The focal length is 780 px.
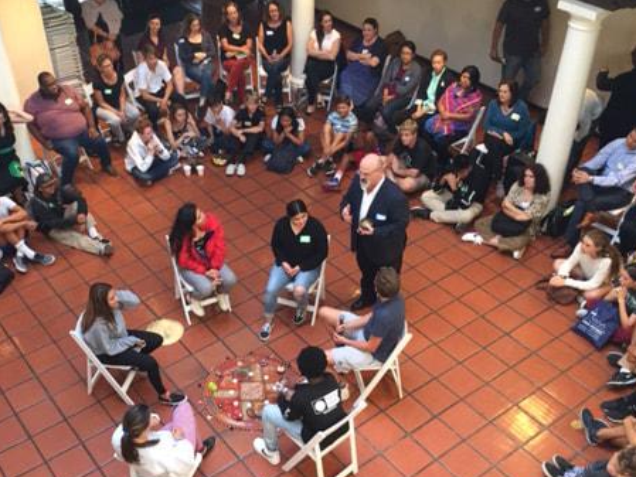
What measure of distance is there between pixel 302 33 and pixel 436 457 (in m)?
6.39

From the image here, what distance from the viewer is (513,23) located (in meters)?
9.83

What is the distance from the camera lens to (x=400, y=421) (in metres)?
6.47

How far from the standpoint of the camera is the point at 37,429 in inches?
249

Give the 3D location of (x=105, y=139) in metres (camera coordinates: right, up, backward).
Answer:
(-2.65, 1.24, -9.58)

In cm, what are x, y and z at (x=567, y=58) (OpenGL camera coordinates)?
(234, 169, -754)

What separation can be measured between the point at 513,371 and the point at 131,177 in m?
5.14

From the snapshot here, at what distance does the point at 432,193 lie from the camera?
8.88 m

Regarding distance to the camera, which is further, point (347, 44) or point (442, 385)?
point (347, 44)

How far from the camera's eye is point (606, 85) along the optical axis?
29.1 ft

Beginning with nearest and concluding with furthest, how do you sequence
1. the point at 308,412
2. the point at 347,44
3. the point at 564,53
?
the point at 308,412, the point at 564,53, the point at 347,44

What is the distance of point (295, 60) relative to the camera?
10841 millimetres

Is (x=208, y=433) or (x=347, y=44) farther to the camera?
(x=347, y=44)

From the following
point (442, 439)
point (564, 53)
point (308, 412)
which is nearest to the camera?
point (308, 412)

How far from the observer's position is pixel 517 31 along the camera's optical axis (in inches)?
388

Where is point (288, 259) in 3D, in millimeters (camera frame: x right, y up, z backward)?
(-272, -194, -7034)

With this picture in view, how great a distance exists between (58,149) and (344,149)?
133 inches

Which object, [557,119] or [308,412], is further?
[557,119]

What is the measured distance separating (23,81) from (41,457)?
18.7 feet

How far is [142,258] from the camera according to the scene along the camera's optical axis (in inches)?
322

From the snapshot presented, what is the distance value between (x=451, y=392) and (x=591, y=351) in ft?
4.69

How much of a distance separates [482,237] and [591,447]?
2764 mm

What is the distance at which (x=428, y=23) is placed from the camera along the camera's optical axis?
11545mm
